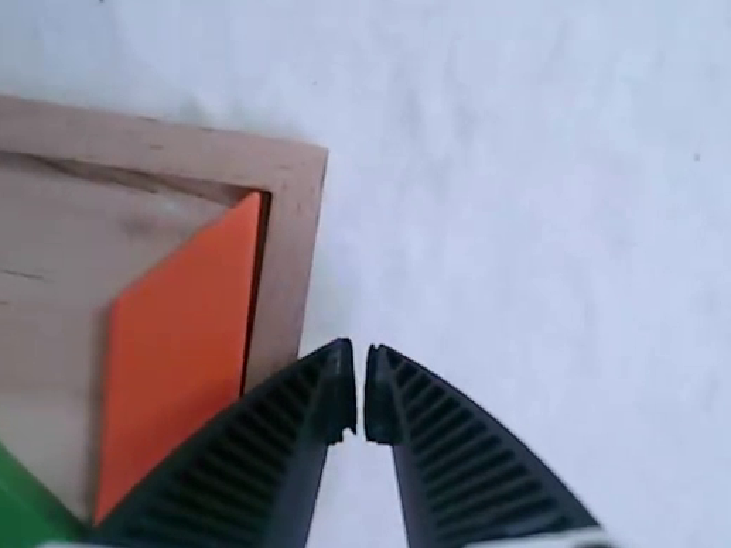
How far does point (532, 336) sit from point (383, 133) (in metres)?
0.053

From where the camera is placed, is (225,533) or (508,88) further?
(508,88)

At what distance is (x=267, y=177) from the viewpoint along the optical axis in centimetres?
11.8

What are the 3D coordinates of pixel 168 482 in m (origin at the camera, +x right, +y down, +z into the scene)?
(-0.028, 0.029, 0.091)

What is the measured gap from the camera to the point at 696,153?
0.440 feet

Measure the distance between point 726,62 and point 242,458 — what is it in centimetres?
12.4

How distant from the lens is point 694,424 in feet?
0.466

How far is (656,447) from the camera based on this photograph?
14.2cm

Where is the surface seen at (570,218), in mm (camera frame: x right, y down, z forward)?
(43, -12, 133)

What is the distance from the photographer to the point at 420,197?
5.10 inches

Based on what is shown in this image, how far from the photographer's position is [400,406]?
0.346 ft

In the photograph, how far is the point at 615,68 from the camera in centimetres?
13.0

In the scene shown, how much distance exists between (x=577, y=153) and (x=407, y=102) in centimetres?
3.7

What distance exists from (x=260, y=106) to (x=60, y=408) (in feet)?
0.228

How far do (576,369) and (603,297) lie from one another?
1.7cm

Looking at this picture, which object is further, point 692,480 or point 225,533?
point 692,480

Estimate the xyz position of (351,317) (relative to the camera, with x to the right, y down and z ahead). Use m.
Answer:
(-0.003, 0.009, 0.131)

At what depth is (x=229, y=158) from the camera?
11.7cm

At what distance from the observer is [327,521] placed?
136mm

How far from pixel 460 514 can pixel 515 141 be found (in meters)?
0.077
